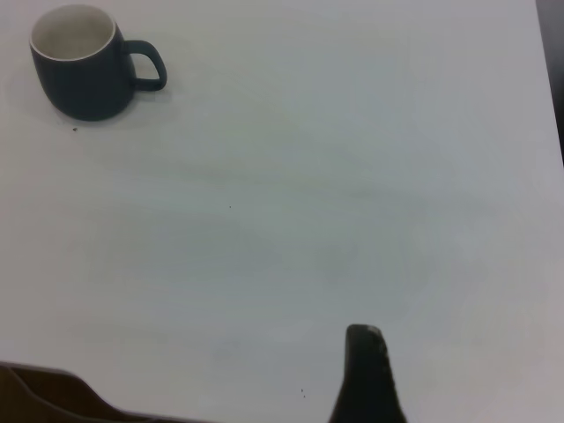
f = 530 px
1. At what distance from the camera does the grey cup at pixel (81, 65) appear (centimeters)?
~50.1 centimeters.
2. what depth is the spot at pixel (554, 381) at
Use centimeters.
~46.2 centimeters.
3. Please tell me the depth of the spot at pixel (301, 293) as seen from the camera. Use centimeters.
~49.3 centimeters.
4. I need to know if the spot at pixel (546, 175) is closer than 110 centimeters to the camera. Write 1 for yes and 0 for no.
1
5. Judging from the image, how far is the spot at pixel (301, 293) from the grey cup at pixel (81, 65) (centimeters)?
~29.3 centimeters.
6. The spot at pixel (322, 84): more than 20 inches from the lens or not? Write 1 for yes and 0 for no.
1
